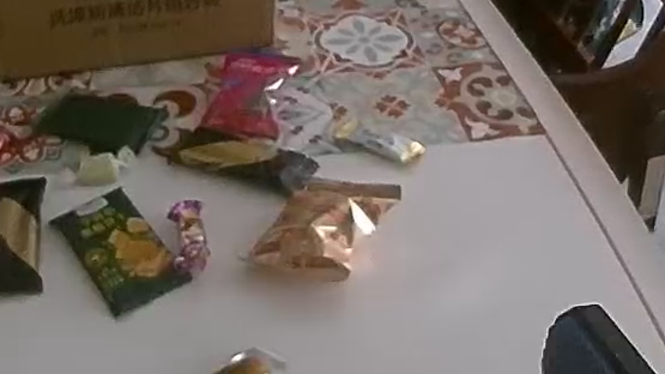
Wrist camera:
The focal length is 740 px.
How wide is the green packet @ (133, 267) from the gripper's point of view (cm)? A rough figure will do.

The green packet @ (133, 267): about 5 cm.

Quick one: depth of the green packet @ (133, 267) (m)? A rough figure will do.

Depth: 0.40 m.

